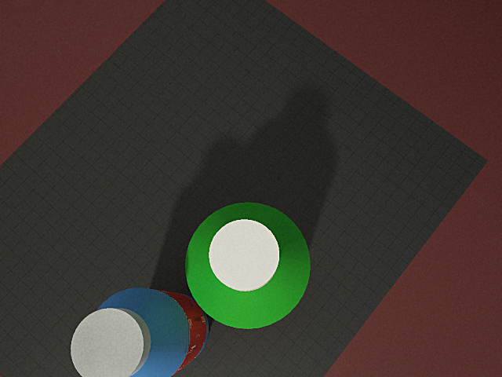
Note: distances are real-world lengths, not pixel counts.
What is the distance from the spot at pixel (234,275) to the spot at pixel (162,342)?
52 millimetres

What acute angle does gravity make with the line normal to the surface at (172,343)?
68°

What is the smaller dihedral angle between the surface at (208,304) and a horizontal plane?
57°

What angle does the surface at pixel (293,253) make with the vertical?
33°

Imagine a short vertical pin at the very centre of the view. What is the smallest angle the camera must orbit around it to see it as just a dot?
14°

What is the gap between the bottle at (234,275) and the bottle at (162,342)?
10 millimetres

